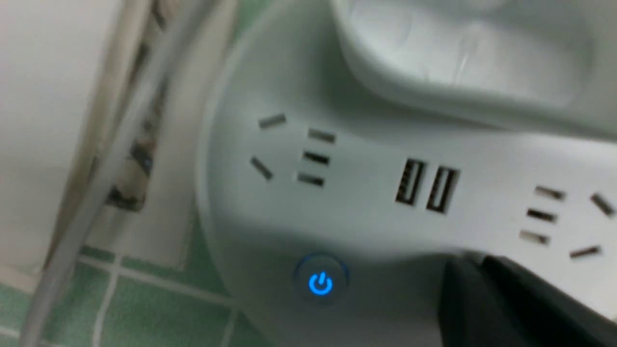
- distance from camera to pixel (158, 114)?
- 151 millimetres
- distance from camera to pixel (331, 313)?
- 130 millimetres
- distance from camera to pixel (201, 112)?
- 150 millimetres
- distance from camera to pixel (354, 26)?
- 119 millimetres
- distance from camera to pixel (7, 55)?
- 121 millimetres
